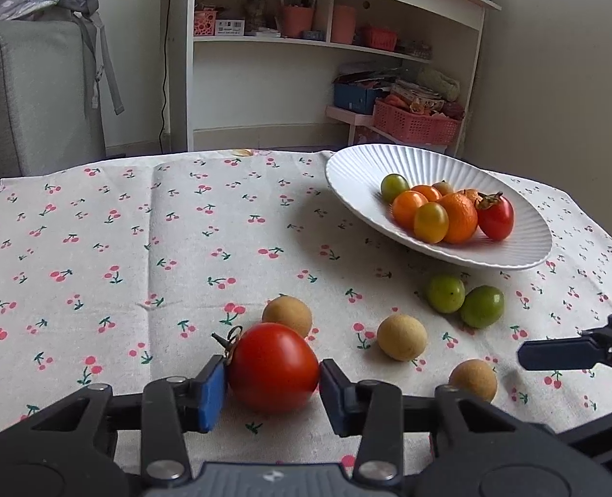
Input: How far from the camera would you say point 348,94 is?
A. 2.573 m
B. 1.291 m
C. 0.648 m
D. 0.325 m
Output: B. 1.291 m
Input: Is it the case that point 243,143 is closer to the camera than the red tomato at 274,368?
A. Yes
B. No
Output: B. No
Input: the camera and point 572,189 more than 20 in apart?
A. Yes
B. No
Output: A. Yes
